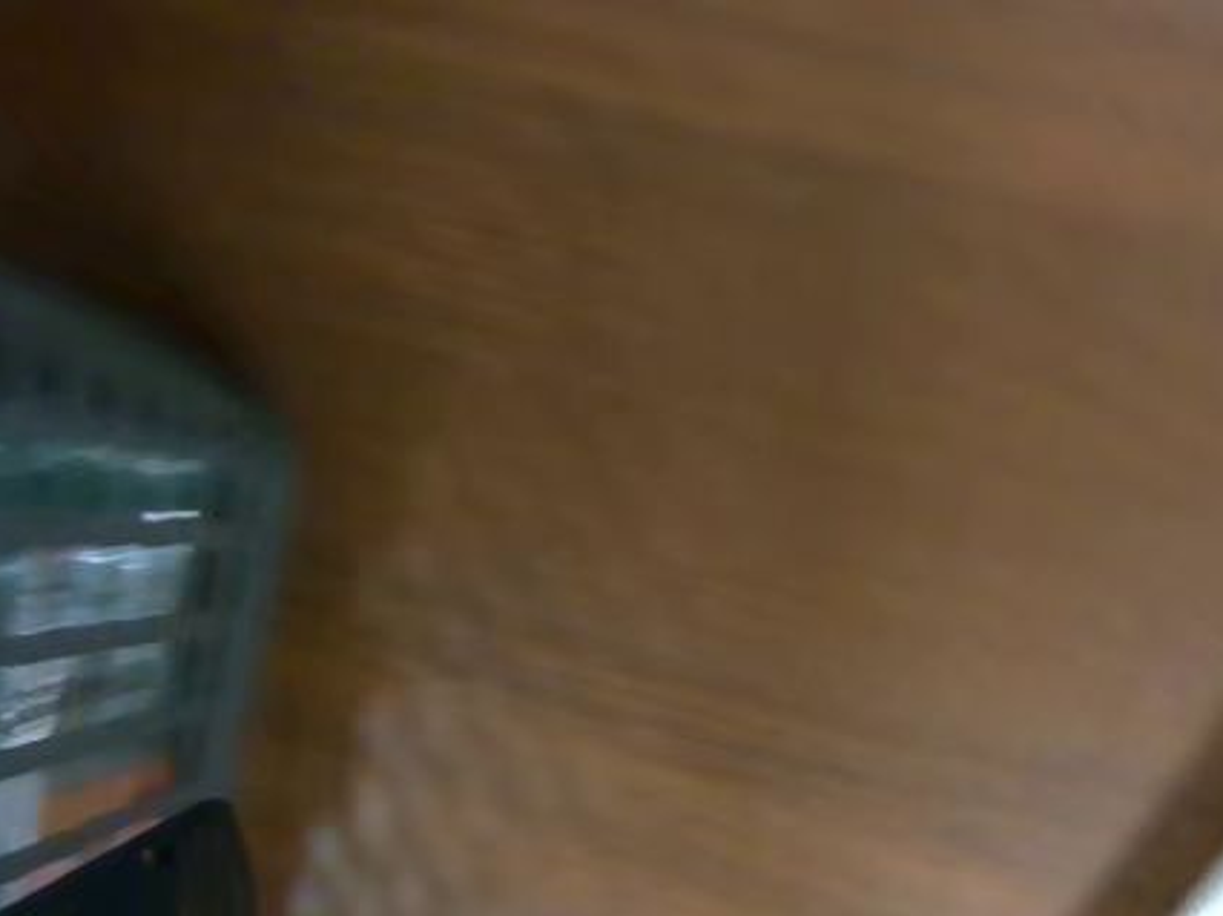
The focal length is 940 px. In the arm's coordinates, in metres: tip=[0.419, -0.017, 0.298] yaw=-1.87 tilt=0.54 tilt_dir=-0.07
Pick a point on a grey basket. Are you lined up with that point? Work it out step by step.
Grey basket: at (53, 483)
Going straight down, the gripper lands at: (824, 648)
Error right in the picture: about -0.282 m
Error up in the picture: about 0.063 m
Picture right, in the arm's axes = (cos(yaw), sin(yaw)) = (cos(-1.87), sin(-1.87)) = (-0.295, -0.956)
Picture up, in the arm's axes = (-sin(yaw), cos(yaw)) = (0.956, -0.295)
Move = error right * picture right + error up * picture up = -0.282 * (-0.295, -0.956) + 0.063 * (0.956, -0.295) = (0.143, 0.251) m
Target = tip + move = (0.419, -0.017) + (0.143, 0.251) = (0.562, 0.234) m
Distance to move = sqrt(0.143^2 + 0.251^2) = 0.289 m
Lined up (within 0.02 m)? 0.289 >= 0.02, so no
